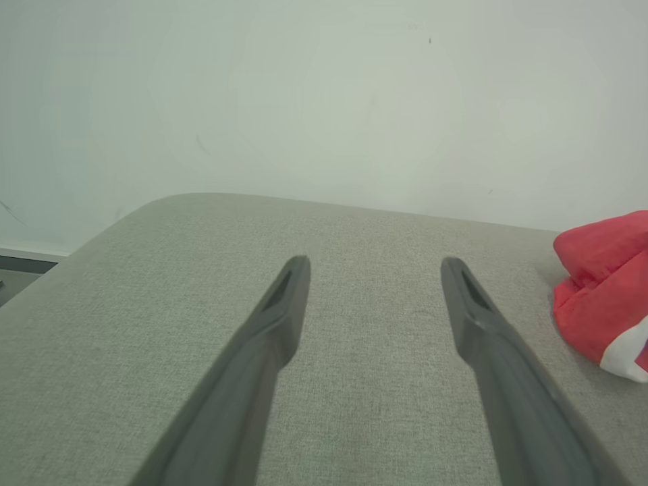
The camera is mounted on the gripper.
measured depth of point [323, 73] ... 23.0 inches
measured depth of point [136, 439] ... 7.7 inches
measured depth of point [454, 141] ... 23.9 inches
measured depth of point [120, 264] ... 13.6 inches
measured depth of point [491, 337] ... 2.8 inches
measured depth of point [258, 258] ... 13.7 inches
